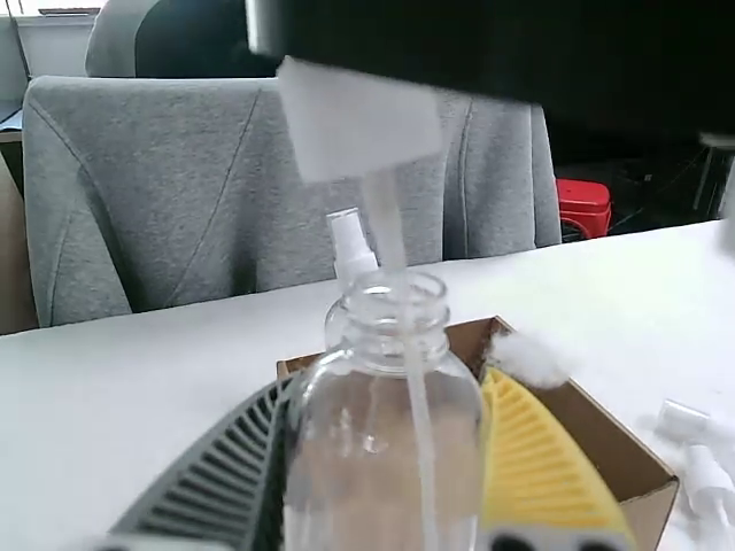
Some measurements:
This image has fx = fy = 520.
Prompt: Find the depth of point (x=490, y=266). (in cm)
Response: Approximately 54.4 cm.

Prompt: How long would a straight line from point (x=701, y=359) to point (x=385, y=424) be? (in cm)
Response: Approximately 38.1 cm.

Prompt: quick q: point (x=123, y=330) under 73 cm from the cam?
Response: Yep.

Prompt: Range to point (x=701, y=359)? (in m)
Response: Approximately 0.391 m.

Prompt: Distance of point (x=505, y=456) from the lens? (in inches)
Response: Approximately 3.8 in.

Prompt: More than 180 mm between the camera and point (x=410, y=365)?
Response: Nope.

